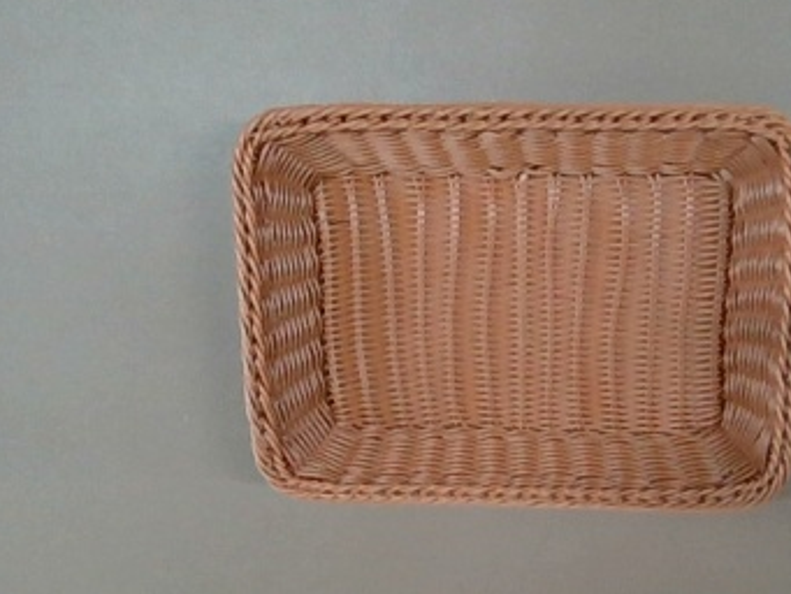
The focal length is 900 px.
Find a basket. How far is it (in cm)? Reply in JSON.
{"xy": [513, 305], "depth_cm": 61.1}
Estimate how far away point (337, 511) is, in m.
0.650
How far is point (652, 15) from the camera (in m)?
0.567
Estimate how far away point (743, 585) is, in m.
0.647
